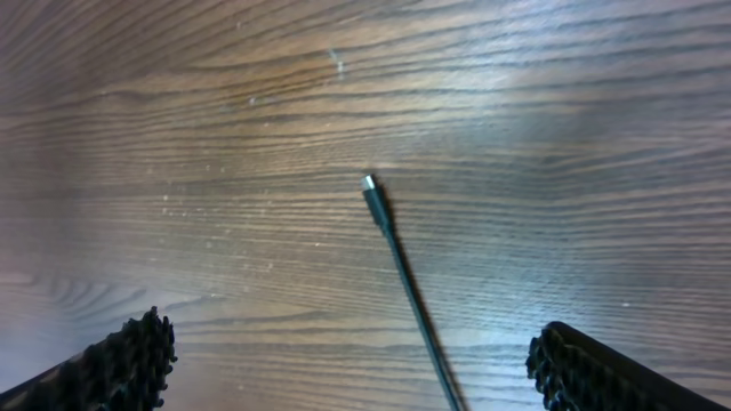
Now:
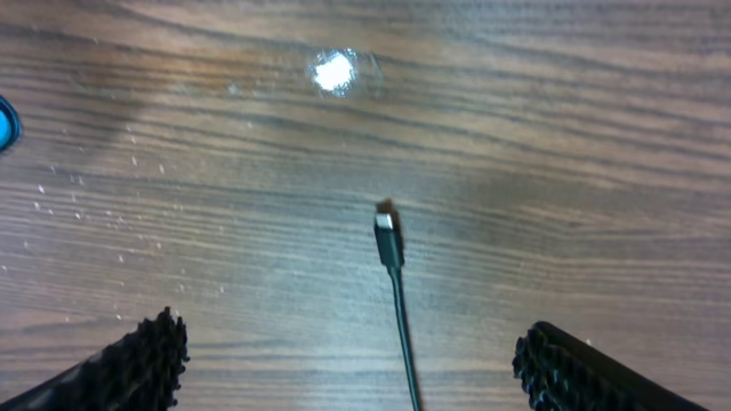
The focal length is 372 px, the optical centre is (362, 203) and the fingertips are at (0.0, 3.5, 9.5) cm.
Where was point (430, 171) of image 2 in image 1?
[397, 132]
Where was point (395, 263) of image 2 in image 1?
[384, 222]
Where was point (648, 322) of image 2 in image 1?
[699, 271]
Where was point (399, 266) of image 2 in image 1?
[391, 227]
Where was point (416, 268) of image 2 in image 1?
[409, 229]
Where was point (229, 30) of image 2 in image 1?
[243, 61]
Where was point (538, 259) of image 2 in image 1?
[526, 205]
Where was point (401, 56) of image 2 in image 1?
[351, 44]
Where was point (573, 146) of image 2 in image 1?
[518, 79]
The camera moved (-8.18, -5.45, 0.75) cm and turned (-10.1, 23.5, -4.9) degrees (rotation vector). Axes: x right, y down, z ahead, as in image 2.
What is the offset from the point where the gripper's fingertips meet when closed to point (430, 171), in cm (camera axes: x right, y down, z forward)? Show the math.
Same point in image 1: (397, 132)
Lens distortion: small
Corrected for the turn = (397, 132) rotated by (10.1, -23.5, 4.9) degrees = (248, 52)
Parallax in x = 248 - 430 = -182 px
Pixels from centre = 248 - 362 = -114 px
Depth = (focal length × move right - pixels from centre × move ahead) / parallax = (372 × (-8.18) - (-114) × 0.75) / (-182) = (-3042.96 - (-85.5)) / (-182) = -2957.46 / (-182) = 16.2 cm
Right of the camera = (x - centre x) × depth / focal length = (430 - 362) × 16.2 / 372 = 3.0 cm
Down from the camera = (y - centre y) × depth / focal length = (171 - 203) × 16.2 / 372 = -1.4 cm
From the fingertips = (right, down, depth) - fingertips = (3.0, -1.4, 16.2) - (0.0, 3.5, 9.5) = (3.0, -4.9, 6.7) cm
If I closed now, would that point be between the fingertips? no
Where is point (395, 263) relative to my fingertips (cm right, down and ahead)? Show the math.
Same point in image 1: (384, 222)
Lens distortion: small
Corrected for the turn = (384, 222) rotated by (10.1, -23.5, 4.9) degrees = (226, 149)
Parallax in x = 226 - 395 = -169 px
Pixels from centre = 226 - 362 = -136 px
Depth = (focal length × move right - pixels from centre × move ahead) / parallax = (372 × (-8.18) - (-136) × 0.75) / (-169) = (-3042.96 - (-102)) / (-169) = -2940.96 / (-169) = 17.4 cm
Right of the camera = (x - centre x) × depth / focal length = (395 - 362) × 17.4 / 372 = 1.5 cm
Down from the camera = (y - centre y) × depth / focal length = (263 - 203) × 17.4 / 372 = 2.8 cm
From the fingertips = (right, down, depth) - fingertips = (1.5, 2.8, 17.4) - (0.0, 3.5, 9.5) = (1.5, -0.7, 7.9) cm
If I closed now, would that point be between the fingertips? no
